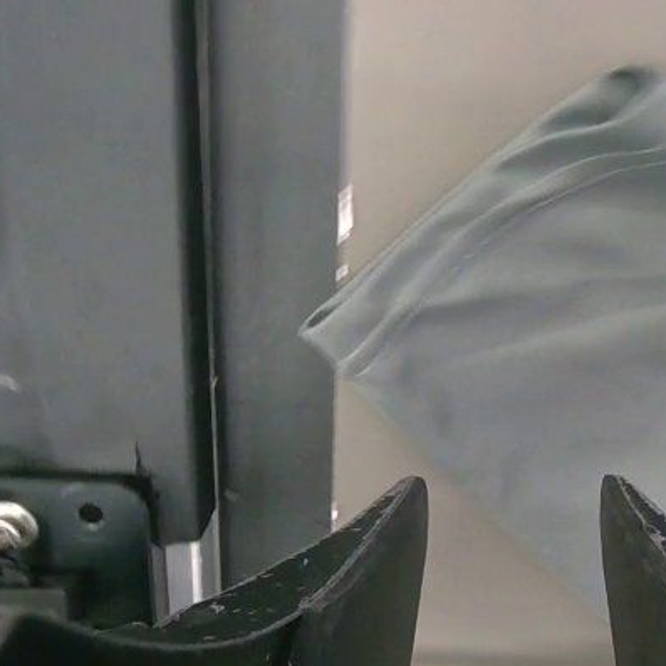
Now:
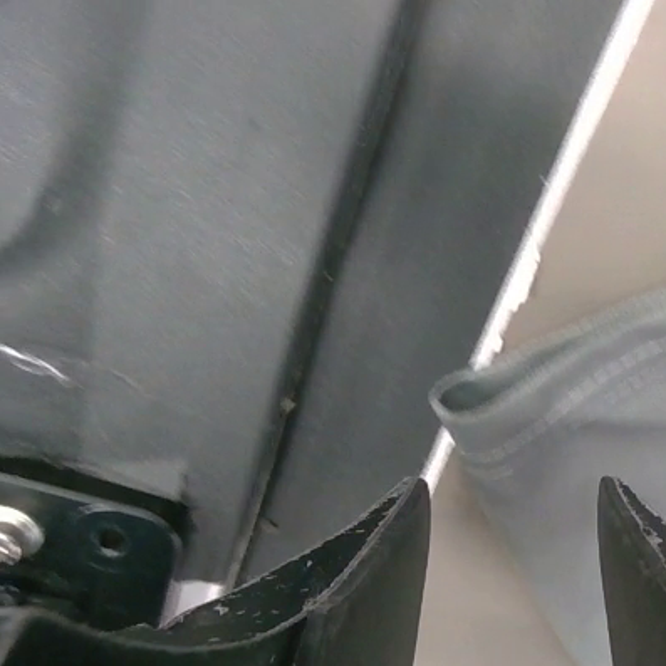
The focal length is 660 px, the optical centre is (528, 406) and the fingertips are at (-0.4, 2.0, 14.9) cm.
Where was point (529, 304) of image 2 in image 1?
[355, 229]
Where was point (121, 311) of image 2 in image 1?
[48, 324]
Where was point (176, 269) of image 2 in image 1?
[79, 281]
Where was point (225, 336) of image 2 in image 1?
[137, 329]
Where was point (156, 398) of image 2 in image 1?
[97, 390]
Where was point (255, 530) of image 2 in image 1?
[222, 501]
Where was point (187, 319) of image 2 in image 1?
[100, 320]
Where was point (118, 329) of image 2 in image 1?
[50, 340]
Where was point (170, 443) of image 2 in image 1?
[119, 427]
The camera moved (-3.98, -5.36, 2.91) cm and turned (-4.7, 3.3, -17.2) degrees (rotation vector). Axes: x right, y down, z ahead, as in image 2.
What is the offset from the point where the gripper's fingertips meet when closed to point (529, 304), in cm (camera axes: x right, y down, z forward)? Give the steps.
Same point in image 1: (355, 229)
Lens distortion: small
Corrected for the turn = (355, 229) rotated by (4.7, -3.3, 17.2) degrees = (380, 116)
Disparity in y = 116 − 304 = -188 px
Pixels from centre = 116 − 406 = -290 px
Depth = (focal length × move down − pixels from centre × move ahead) / disparity = (660 × (-5.36) − (-290) × 2.91) / (-188) = (-3537.6 − (-843.9)) / (-188) = -2693.7 / (-188) = 14.3 cm
Right of the camera = (x − centre x) × depth / focal length = (529 − 528) × 14.3 / 660 = 0.0 cm
Down from the camera = (y − centre y) × depth / focal length = (304 − 406) × 14.3 / 660 = -2.2 cm
Offset = (right, down, depth) − fingertips = (0.0, -2.2, 14.3) − (-0.4, 2.0, 14.9) = (0.4, -4.2, -0.6) cm
Between the fingers? no
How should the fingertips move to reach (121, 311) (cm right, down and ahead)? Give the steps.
Same point in image 1: (48, 324)
Lens distortion: small
Corrected for the turn = (48, 324) rotated by (4.7, -3.3, 17.2) degrees = (34, 109)
Disparity in y = 109 − 311 = -202 px
Pixels from centre = 109 − 406 = -297 px
Depth = (focal length × move down − pixels from centre × move ahead) / disparity = (660 × (-5.36) − (-297) × 2.91) / (-202) = (-3537.6 − (-864.27)) / (-202) = -2673.33 / (-202) = 13.2 cm
Right of the camera = (x − centre x) × depth / focal length = (121 − 528) × 13.2 / 660 = -8.1 cm
Down from the camera = (y − centre y) × depth / focal length = (311 − 406) × 13.2 / 660 = -1.9 cm
Offset = (right, down, depth) − fingertips = (-8.1, -1.9, 13.2) − (-0.4, 2.0, 14.9) = (-7.7, -3.9, -1.7) cm
Between the fingers? no
